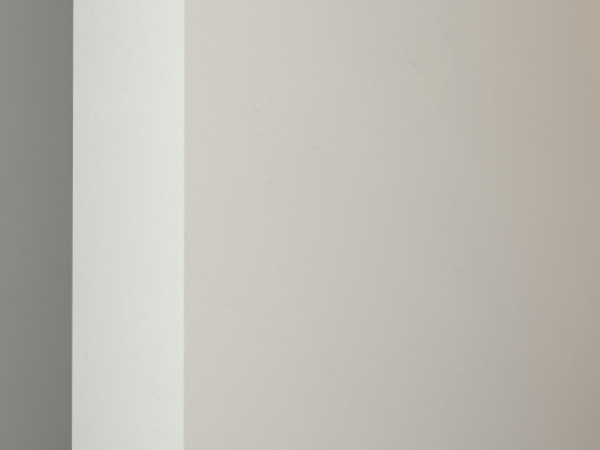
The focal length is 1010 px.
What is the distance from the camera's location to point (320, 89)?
3.16ft

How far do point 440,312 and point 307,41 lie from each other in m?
0.34

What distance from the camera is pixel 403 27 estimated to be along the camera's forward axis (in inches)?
42.7

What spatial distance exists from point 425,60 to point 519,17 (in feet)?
0.84

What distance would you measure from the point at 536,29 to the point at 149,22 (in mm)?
666

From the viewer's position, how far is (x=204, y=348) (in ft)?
2.67

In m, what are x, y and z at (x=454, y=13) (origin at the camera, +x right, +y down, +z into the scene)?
(0.18, -0.24, 1.18)

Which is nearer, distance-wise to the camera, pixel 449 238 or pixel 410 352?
pixel 410 352

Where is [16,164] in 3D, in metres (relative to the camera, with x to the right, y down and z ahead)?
(-0.52, -0.11, 1.91)

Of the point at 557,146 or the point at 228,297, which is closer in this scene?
the point at 228,297

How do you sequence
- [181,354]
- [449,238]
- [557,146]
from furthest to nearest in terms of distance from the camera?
[557,146] > [449,238] > [181,354]

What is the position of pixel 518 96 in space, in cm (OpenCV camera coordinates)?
(28, -16, 129)

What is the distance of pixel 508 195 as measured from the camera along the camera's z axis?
125 centimetres

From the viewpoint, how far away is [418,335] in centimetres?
107

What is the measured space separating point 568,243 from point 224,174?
698mm

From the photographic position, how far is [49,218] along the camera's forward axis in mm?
1952

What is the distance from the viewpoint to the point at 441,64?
3.75 feet

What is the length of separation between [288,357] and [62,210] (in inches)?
46.3

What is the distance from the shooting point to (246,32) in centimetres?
89

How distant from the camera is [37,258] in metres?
1.92

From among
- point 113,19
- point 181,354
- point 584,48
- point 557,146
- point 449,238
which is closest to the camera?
point 181,354

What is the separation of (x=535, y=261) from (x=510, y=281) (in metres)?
0.08

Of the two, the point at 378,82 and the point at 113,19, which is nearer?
the point at 113,19
